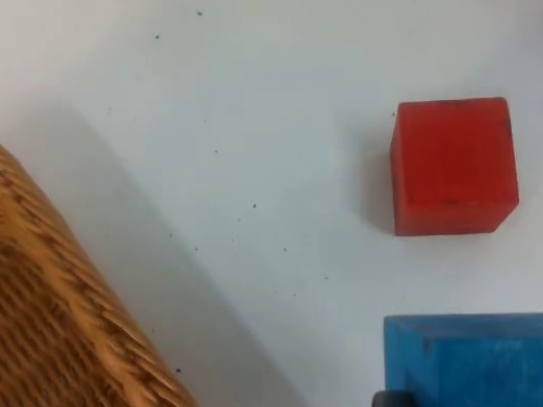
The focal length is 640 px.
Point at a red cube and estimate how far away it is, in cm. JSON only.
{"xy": [451, 166], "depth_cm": 27.5}
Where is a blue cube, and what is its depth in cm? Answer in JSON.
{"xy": [518, 400], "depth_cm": 9.2}
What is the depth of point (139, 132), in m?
0.344
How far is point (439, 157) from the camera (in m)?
0.277
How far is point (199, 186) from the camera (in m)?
0.334
